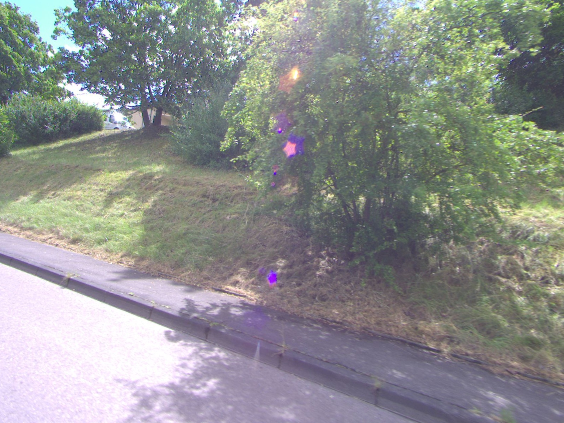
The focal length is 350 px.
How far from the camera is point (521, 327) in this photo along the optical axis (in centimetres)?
475

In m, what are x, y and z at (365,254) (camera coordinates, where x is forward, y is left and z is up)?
(6.41, -1.52, -0.75)

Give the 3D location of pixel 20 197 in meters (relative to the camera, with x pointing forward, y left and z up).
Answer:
(12.58, 9.75, 0.52)

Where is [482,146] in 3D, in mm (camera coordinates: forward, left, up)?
(4701, -2618, 816)

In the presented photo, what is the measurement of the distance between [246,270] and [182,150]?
1055 cm

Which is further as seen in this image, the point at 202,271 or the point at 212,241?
the point at 212,241

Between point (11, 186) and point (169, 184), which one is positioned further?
point (11, 186)

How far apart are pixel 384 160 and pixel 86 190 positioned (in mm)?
10612

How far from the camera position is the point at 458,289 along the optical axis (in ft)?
17.6

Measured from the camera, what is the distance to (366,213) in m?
6.98

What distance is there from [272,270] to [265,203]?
2.42m

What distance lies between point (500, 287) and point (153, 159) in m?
13.9

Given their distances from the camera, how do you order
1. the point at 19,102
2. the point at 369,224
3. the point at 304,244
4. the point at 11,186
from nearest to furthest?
the point at 369,224, the point at 304,244, the point at 11,186, the point at 19,102

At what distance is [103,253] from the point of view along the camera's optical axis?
25.7ft

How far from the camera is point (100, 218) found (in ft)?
31.6

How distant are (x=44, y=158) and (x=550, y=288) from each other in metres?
20.6

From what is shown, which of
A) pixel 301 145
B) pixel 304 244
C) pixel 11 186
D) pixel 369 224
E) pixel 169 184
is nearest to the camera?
pixel 301 145

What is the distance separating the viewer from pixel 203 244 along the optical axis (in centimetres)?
770

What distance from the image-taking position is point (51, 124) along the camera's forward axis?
2506 centimetres

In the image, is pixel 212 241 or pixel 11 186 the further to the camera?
pixel 11 186

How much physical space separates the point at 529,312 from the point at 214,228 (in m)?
6.15

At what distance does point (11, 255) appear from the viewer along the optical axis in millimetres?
6752

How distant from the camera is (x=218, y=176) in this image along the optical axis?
38.6ft
